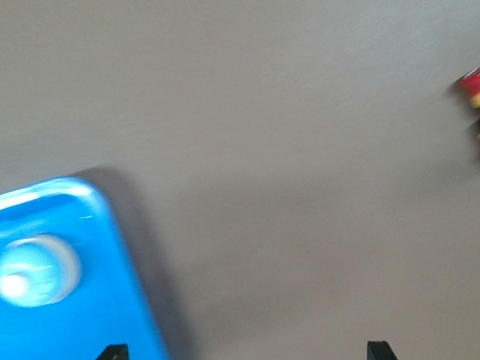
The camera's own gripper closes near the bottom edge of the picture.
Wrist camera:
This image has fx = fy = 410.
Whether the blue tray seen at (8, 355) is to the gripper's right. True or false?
False.
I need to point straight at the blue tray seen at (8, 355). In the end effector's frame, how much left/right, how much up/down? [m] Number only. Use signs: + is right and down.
[-0.249, 0.116]
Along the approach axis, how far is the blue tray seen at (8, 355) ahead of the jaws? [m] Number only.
0.220
